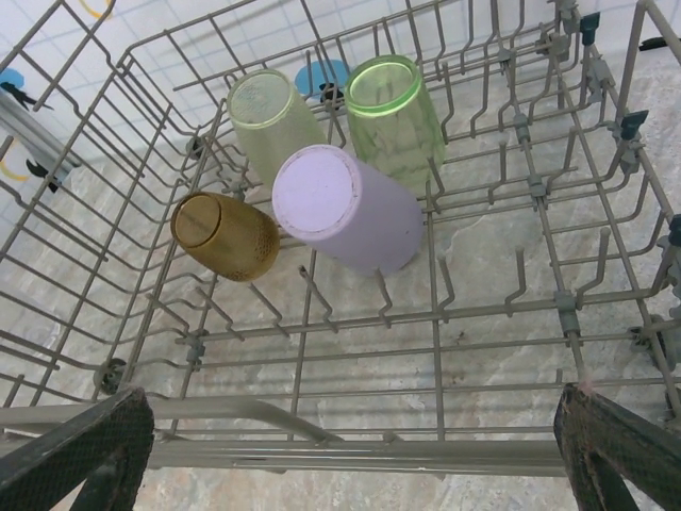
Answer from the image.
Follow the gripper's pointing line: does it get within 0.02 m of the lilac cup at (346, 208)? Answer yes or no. Yes.
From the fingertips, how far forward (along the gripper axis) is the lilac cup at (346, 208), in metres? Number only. 0.161
